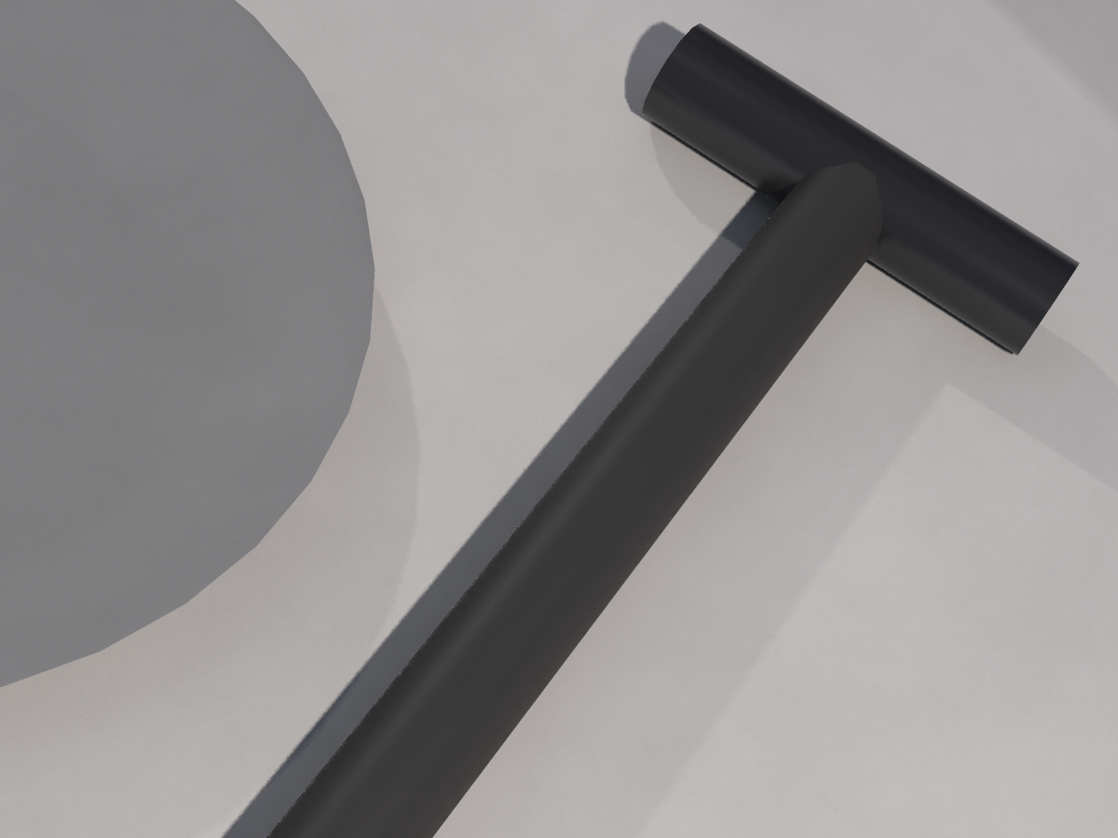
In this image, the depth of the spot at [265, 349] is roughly 48.5 cm.
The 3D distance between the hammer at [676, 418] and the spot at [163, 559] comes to 11.4 cm.
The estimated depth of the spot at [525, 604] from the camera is 45.0 cm.
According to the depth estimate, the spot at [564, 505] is 46.8 cm from the camera.
